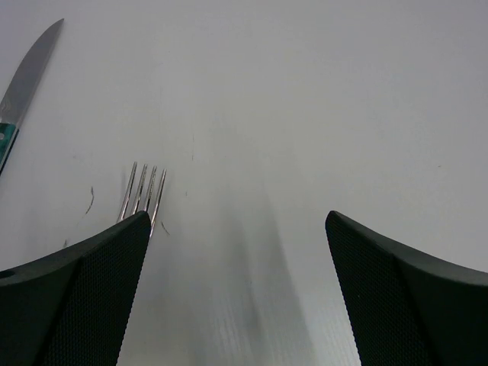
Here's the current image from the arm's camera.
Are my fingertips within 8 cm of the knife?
No.

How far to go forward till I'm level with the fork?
About 4.0 cm.

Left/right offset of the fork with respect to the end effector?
7.1 cm to the left.

